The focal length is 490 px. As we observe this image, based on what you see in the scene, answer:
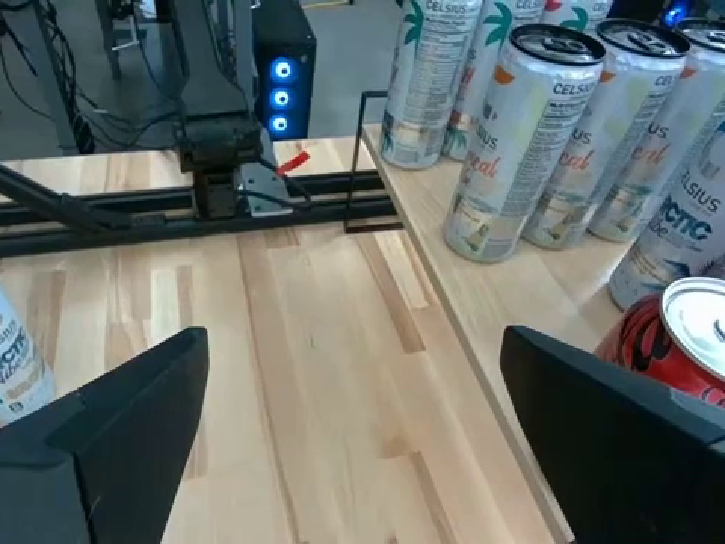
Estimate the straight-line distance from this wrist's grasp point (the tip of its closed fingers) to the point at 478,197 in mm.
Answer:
255

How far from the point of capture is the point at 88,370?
0.43 metres

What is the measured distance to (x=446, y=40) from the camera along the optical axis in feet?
1.20

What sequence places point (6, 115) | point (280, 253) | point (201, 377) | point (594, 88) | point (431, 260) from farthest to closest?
point (6, 115)
point (280, 253)
point (431, 260)
point (594, 88)
point (201, 377)

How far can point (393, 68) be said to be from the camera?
15.70 inches

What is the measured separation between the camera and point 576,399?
0.09 metres

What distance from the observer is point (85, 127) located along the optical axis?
1.53 metres

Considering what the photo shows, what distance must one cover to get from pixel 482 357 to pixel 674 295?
0.446 ft

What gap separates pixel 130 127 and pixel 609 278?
1823mm

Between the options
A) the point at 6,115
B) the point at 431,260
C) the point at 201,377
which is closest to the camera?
the point at 201,377

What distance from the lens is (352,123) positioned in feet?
7.73

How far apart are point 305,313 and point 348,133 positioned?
1902 millimetres

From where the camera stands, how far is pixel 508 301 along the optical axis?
358 millimetres

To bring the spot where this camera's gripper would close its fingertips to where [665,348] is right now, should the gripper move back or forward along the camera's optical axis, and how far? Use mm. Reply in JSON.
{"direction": "forward", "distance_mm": 81}

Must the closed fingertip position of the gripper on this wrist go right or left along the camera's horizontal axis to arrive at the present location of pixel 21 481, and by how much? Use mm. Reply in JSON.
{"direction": "left", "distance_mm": 35}

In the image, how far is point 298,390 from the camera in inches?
17.68

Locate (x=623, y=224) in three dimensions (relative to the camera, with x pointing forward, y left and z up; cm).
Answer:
(40.1, -20.3, 3.7)

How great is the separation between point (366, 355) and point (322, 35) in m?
3.08

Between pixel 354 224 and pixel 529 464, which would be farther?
pixel 354 224

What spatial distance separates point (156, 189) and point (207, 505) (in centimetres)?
37.9

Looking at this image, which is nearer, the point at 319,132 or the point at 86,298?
the point at 86,298

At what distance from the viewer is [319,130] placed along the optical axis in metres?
2.29

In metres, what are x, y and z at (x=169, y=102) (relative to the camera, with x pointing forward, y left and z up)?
(2.073, 0.844, 0.744)

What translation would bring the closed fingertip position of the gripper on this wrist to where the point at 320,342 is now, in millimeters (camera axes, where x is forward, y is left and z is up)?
(379, 43, -52)

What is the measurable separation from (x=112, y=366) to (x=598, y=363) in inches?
17.62

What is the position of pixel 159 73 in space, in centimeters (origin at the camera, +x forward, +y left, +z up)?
(224.3, 96.7, 94.5)

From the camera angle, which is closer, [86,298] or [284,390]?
[284,390]
